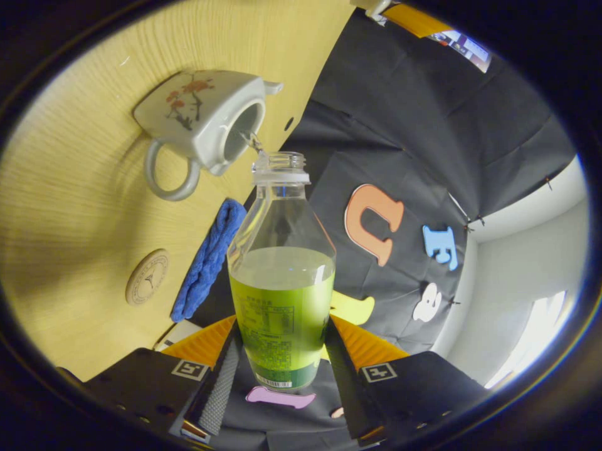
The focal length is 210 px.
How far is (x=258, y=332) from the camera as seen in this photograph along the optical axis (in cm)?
9.9

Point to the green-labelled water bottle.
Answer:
(281, 275)

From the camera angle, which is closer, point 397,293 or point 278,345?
point 278,345

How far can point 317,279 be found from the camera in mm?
99

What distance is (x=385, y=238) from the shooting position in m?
0.839

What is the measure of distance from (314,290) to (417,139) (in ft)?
3.345

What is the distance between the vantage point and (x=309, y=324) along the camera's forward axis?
10.0 centimetres

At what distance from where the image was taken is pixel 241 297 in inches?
3.88

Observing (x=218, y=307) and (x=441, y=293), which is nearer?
(x=218, y=307)

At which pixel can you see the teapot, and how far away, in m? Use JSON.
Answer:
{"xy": [199, 119], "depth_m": 0.064}

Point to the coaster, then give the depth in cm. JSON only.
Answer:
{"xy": [147, 277], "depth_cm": 20.3}

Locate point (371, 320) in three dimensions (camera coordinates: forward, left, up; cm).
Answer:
(73.8, -30.9, -45.5)

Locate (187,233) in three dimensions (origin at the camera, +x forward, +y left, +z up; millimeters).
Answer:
(292, 184, -15)

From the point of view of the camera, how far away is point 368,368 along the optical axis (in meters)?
0.064

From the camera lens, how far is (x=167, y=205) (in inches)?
8.14

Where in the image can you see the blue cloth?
[208, 260]

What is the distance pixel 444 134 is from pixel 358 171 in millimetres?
471

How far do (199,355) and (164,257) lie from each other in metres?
0.223

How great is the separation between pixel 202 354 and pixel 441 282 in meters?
1.314

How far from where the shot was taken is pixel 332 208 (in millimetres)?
763

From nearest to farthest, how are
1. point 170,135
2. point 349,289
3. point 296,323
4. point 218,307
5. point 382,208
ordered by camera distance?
point 170,135 → point 296,323 → point 218,307 → point 349,289 → point 382,208
